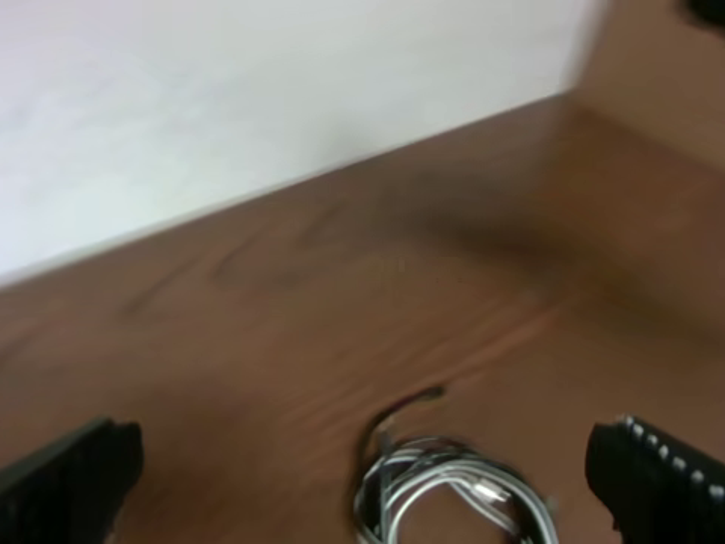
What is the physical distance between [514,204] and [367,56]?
27.7 cm

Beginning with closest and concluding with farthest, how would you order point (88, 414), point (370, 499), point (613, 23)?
point (370, 499), point (88, 414), point (613, 23)

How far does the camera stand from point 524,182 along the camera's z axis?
0.723 metres

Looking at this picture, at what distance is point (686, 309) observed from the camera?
0.557 m

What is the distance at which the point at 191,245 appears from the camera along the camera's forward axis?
1.813 ft

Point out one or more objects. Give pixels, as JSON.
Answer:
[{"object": "cables", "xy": [449, 491]}]

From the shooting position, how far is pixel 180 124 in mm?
507

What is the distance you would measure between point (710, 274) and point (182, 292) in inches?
24.91

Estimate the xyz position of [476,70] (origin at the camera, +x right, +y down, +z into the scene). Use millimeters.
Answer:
(180, -319, 772)

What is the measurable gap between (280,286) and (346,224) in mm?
133

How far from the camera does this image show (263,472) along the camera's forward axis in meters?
0.375

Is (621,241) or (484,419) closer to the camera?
(484,419)

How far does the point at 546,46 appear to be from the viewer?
853mm

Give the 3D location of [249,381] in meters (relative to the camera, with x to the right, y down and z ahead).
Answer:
(-0.099, 0.096, 0.432)

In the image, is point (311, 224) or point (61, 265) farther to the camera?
point (311, 224)

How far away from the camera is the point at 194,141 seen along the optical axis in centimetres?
52.7

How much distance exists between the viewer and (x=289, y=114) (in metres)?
0.588

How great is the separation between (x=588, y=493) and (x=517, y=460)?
59mm
